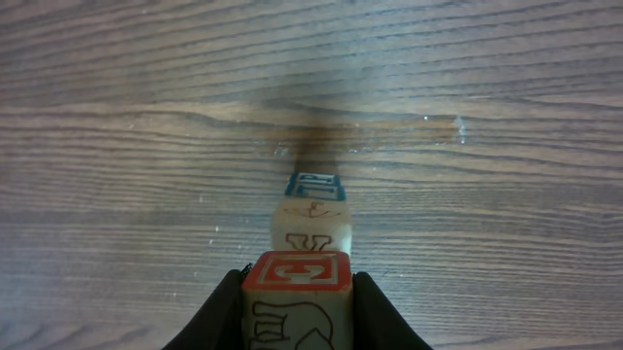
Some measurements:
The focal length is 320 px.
The straight-line distance between the surface at (28,88) and the tower at (313,210) is 20.9 cm.
The straight-line distance between the red-topped cube at (296,270) and the surface at (387,90) is 13.8 cm.
The straight-line distance between the surface at (236,25) and the surface at (512,181) is 19.5 cm.
The straight-line distance between the surface at (444,148) and the surface at (193,229) is 17.3 cm.
As for the tower at (313,210) and the surface at (28,88), the farther away is the surface at (28,88).
Between the red-topped cube at (296,270) and the surface at (444,148), the one lying at greater depth is the surface at (444,148).
In this image, the depth of the surface at (236,25) is roughly 18.8 cm.
